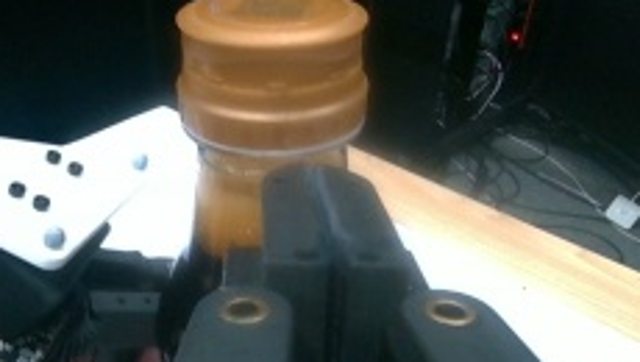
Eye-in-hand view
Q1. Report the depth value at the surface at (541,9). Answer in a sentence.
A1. The surface at (541,9) sits 187.8 cm from the camera.

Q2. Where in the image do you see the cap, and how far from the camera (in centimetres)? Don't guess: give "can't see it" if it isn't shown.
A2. (271,43), 11.5 cm

